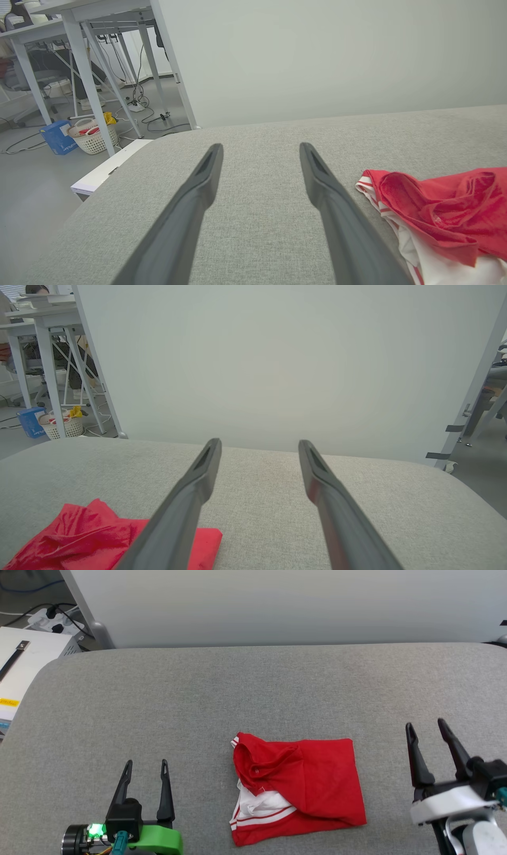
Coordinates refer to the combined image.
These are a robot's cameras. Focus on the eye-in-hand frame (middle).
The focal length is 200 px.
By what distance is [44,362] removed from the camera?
3.125 feet

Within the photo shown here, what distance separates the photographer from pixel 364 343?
483mm

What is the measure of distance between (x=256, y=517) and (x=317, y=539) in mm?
84

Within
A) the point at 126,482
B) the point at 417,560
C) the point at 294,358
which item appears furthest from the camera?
the point at 294,358

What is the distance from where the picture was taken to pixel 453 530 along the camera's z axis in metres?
0.255

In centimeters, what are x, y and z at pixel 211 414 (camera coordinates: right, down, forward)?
(-14.3, -4.2, 68.3)

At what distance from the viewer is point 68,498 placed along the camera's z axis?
12.47 inches

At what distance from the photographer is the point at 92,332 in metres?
0.674

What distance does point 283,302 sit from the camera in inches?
19.18

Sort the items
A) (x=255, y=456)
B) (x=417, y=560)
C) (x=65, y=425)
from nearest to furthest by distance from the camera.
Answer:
(x=417, y=560)
(x=255, y=456)
(x=65, y=425)

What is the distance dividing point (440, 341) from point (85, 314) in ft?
3.490

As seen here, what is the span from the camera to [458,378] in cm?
46.1

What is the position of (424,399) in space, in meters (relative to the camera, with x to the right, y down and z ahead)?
(0.451, -0.071, 0.500)

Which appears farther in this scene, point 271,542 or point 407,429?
point 407,429

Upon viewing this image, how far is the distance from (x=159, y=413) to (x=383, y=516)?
29.30 inches

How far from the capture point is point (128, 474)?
375 millimetres

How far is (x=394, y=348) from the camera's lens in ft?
1.549

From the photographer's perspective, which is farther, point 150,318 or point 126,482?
point 150,318

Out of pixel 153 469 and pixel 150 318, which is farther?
pixel 150 318

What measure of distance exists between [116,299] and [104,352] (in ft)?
0.662

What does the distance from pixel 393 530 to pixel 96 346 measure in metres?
0.980

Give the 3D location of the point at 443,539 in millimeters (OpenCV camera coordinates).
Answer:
(251, 148, 242)

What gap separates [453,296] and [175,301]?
68.6 centimetres
